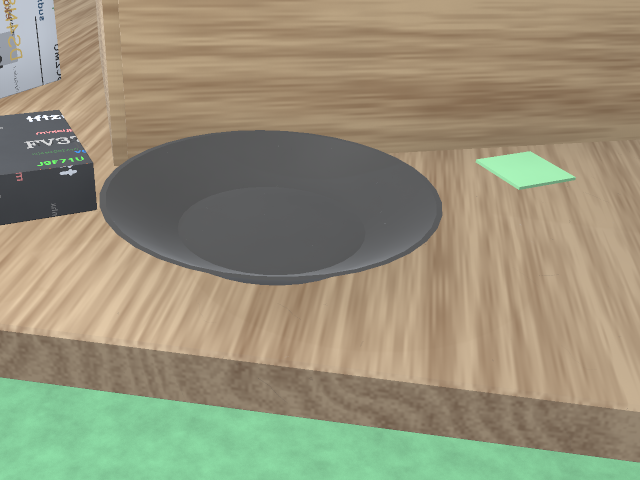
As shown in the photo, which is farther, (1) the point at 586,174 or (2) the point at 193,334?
(1) the point at 586,174

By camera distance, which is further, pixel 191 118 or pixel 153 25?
pixel 191 118

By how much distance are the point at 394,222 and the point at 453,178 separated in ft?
0.326

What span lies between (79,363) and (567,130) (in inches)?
15.06

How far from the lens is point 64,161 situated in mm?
424

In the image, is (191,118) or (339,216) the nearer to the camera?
(339,216)

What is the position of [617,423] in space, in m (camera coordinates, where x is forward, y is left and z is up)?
(0.323, -0.121, -0.075)

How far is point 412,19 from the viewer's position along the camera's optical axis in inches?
19.56

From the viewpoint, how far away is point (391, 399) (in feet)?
1.092

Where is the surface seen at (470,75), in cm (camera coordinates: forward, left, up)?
(52.7, -10.0, 10.9)

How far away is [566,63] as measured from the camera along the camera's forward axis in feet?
1.778

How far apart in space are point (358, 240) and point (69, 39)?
0.446 meters

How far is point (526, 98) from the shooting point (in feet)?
1.793

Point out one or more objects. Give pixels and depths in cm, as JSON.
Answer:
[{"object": "plate", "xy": [270, 206], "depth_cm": 44.8}]

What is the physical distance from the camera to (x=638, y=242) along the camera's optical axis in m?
0.445

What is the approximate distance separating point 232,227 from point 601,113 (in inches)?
11.80

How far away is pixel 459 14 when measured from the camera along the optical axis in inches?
19.83

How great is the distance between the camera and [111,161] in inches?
19.68
